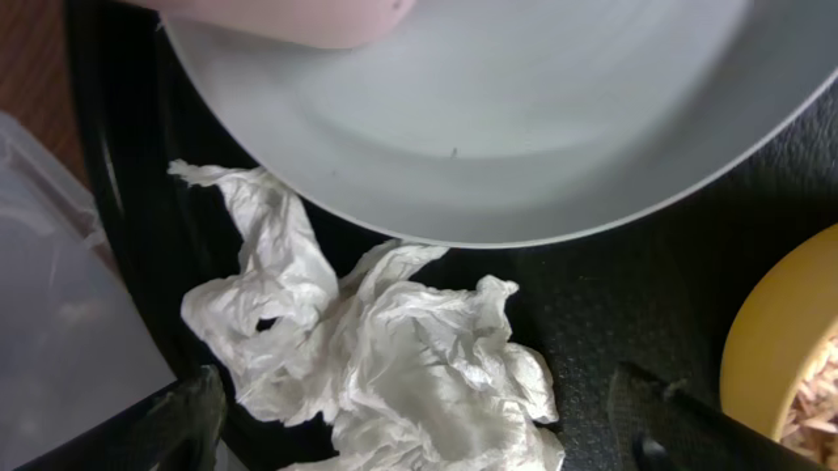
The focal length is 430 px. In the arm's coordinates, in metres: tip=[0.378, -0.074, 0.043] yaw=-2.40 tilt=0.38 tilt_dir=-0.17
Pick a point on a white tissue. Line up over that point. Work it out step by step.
White tissue: at (385, 352)
Where the gripper would land: (439, 341)
Error right in the picture ≈ -0.015 m
Error up in the picture ≈ -0.003 m
Picture right, in the arm's axes = (cos(yaw), sin(yaw)) = (cos(-2.40), sin(-2.40)) = (-0.737, -0.675)
Picture up, in the arm's axes = (-sin(yaw), cos(yaw)) = (0.675, -0.737)
Move = error right * picture right + error up * picture up = -0.015 * (-0.737, -0.675) + (-0.003) * (0.675, -0.737) = (0.009, 0.012) m
New position = tip + move = (0.378, -0.074) + (0.009, 0.012) = (0.387, -0.062) m
Distance to move = sqrt(0.009^2 + 0.012^2) = 0.015 m
Lined up already (within 0.02 m)? 0.015 < 0.02, so yes
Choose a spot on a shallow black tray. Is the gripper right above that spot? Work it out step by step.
Shallow black tray: at (633, 295)
Where the gripper would land: (439, 341)
Error right in the picture ≈ 0.055 m
Error up in the picture ≈ 0.011 m
Picture right, in the arm's axes = (cos(yaw), sin(yaw)) = (cos(-2.40), sin(-2.40)) = (-0.737, -0.675)
Picture up, in the arm's axes = (-sin(yaw), cos(yaw)) = (0.675, -0.737)
Move = error right * picture right + error up * picture up = 0.055 * (-0.737, -0.675) + 0.011 * (0.675, -0.737) = (-0.033, -0.045) m
New position = tip + move = (0.378, -0.074) + (-0.033, -0.045) = (0.345, -0.119) m
Distance to move = sqrt((-0.033)^2 + (-0.045)^2) = 0.056 m
Lined up (within 0.02 m)? 0.056 >= 0.02, so no
